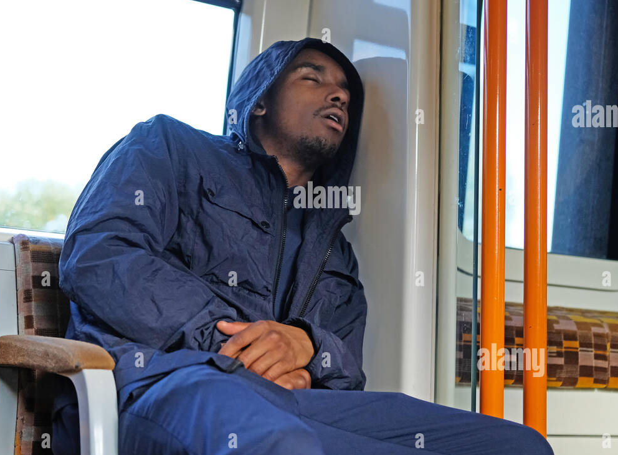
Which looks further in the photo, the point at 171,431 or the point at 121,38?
the point at 121,38

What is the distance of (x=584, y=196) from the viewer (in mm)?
2518

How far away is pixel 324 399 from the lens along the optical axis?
1480 mm

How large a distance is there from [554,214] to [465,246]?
101 centimetres

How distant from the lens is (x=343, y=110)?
2035 millimetres

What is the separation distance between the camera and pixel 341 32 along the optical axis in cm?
225

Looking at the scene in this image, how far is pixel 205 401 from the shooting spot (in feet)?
3.86

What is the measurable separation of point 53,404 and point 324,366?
0.57m

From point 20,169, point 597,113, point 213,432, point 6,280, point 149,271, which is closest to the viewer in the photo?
point 213,432

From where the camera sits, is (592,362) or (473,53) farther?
(592,362)

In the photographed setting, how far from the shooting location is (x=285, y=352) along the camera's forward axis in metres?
1.52

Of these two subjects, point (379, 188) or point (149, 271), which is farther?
point (379, 188)

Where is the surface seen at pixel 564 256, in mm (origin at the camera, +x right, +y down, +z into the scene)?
(827, 94, 2351)

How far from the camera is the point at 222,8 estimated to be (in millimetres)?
2485

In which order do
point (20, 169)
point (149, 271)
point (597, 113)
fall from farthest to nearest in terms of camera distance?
point (597, 113), point (20, 169), point (149, 271)

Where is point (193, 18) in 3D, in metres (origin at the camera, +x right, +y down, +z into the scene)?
(-0.38, -0.69, 2.43)

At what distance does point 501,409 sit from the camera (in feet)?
4.92

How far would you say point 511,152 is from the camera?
5.17ft

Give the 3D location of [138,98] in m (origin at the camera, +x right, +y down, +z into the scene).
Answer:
(-0.54, -0.41, 2.35)

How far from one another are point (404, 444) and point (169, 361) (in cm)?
50

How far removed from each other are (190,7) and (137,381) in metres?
1.50

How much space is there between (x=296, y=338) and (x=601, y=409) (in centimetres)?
104

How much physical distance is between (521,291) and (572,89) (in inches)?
35.7
